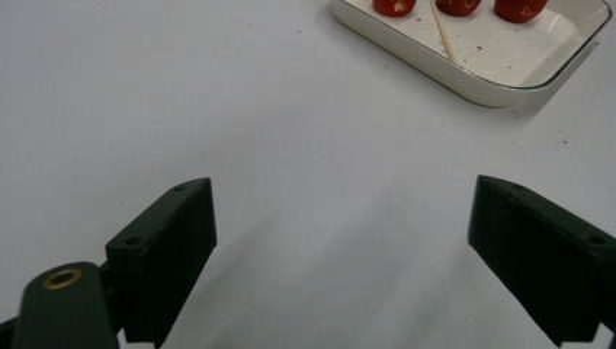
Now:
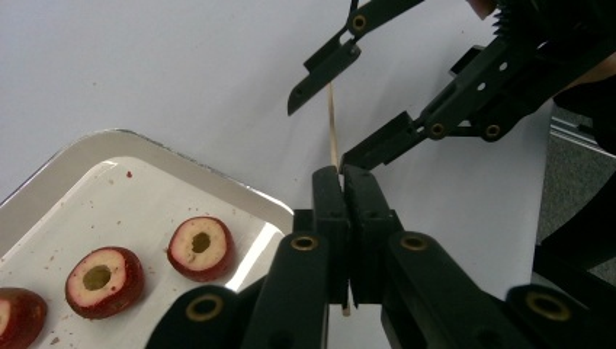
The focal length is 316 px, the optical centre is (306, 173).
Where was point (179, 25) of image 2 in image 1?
out of view
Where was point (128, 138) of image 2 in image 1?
out of view
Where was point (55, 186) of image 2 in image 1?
out of view
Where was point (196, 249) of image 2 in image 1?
out of view
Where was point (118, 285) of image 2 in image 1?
out of view
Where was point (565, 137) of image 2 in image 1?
out of view
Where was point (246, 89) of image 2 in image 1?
out of view
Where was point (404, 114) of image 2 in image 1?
moved
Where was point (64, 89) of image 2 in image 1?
out of view
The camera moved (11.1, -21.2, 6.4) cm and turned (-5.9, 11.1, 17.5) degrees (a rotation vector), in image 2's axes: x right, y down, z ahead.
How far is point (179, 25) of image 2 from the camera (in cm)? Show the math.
Match in image 1: out of view, so can't triangulate
Estimated depth ≈ 25.9 cm
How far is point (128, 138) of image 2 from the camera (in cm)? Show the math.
Match in image 1: out of view, so can't triangulate
Estimated depth ≈ 18.1 cm
